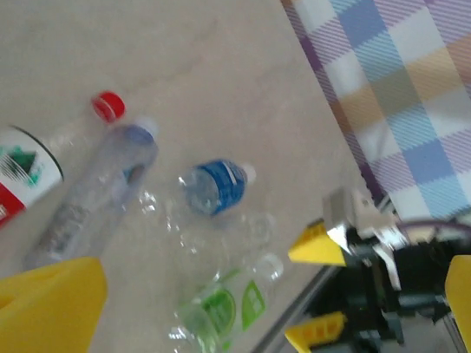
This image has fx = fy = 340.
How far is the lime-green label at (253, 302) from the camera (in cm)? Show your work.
Actual span: about 4.4 cm
Opposite edges: (253, 281), (253, 322)
Apparent span = 322 - 281 = 41 px
Depth = focal length * actual span / apparent span = 340 * 4.4 / 41 = 36.5 cm
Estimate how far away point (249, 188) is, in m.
0.514
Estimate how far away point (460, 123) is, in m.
0.707
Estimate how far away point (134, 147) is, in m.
0.354
